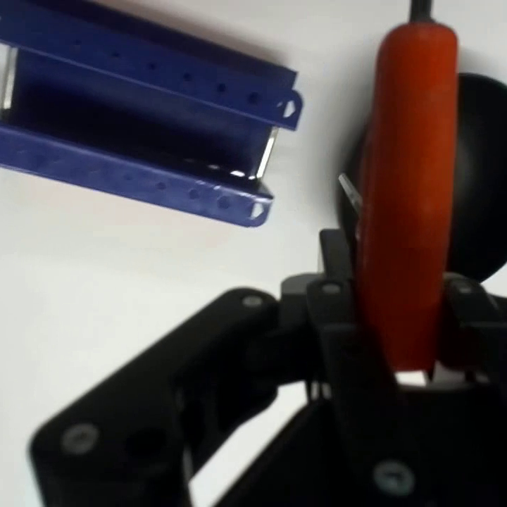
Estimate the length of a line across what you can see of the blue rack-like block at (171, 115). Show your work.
Physical size ≈ 19.1 cm
Opposite edges: (8, 75), (272, 140)
Size in pixels = √((272 − 8)² + (140 − 75)²) = 272 px
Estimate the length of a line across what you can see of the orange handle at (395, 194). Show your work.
Physical size ≈ 2.1 cm
Opposite edges: (363, 193), (451, 198)
Size in pixels = √((451 − 363)² + (198 − 193)²) = 88 px
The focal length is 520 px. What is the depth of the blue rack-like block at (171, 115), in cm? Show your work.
Distance = focal length × physical size / size in pixels = 520 × 19.1 / 272 = 36.5 cm
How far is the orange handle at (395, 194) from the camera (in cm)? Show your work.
Distance = focal length × physical size / size in pixels = 520 × 2.1 / 88 = 12.4 cm
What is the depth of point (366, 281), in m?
0.126
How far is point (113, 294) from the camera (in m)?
0.452
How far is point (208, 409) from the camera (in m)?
0.104
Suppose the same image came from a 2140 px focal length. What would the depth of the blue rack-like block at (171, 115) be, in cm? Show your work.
Distance = focal length × physical size / size in pixels = 2140 × 19.1 / 272 = 150.3 cm
